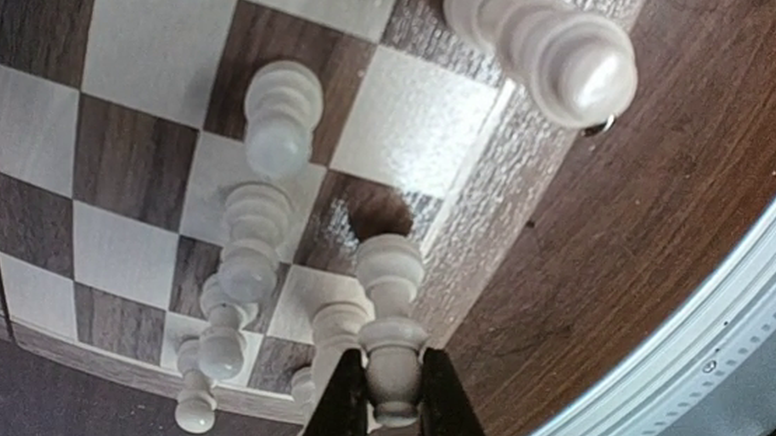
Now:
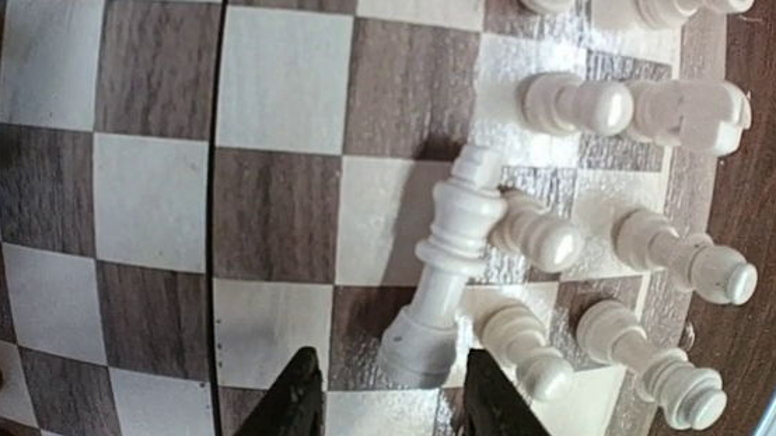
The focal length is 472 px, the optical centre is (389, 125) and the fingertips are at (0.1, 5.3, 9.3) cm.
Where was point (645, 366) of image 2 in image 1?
[506, 16]
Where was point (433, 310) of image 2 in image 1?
out of view
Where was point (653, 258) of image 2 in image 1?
out of view
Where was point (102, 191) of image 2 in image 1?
out of view
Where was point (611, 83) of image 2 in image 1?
out of view
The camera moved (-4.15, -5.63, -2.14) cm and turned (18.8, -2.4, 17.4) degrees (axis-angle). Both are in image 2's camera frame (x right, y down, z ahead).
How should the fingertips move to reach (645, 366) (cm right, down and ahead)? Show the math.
Match in image 1: (506, 16)
Lens distortion: too large to triangulate
Depth ~ 9.0 cm
Right of the camera ~ 6.0 cm
Down from the camera ~ 5.6 cm
From the fingertips = (right, down, depth) - fingertips = (6.0, 5.6, 9.0) - (0.1, 5.3, 9.3) = (5.9, 0.3, -0.3) cm
Between the fingers? no
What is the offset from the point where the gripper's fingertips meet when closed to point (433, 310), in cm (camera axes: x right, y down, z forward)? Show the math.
Match in image 1: out of view, so can't triangulate
Depth ~ 9.5 cm
Right of the camera ~ 0.9 cm
Down from the camera ~ 3.9 cm
From the fingertips = (right, down, depth) - fingertips = (0.9, 3.9, 9.5) - (0.1, 5.3, 9.3) = (0.8, -1.4, 0.2) cm
Between the fingers? maybe
